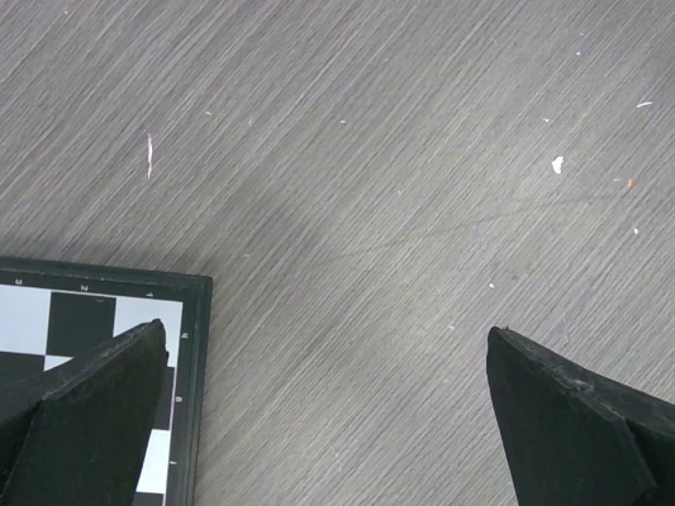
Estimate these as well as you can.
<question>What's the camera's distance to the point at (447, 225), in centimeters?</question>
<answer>32.7 centimeters</answer>
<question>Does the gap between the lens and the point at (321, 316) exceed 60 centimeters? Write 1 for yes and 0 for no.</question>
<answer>0</answer>
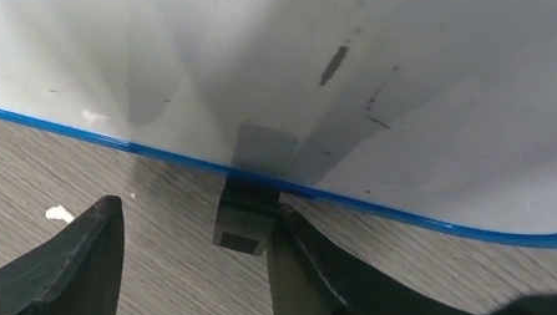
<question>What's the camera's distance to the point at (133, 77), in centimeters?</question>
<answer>9.3 centimeters</answer>
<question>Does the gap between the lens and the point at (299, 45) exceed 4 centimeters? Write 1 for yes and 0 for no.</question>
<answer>1</answer>
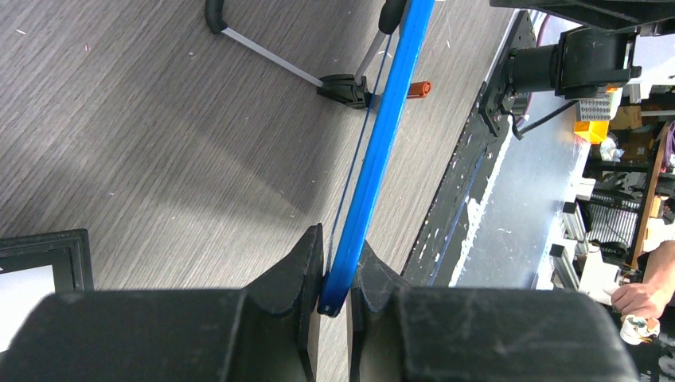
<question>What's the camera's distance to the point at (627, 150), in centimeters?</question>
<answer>304.4 centimeters</answer>
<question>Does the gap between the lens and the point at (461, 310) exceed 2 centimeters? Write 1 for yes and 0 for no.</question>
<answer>1</answer>
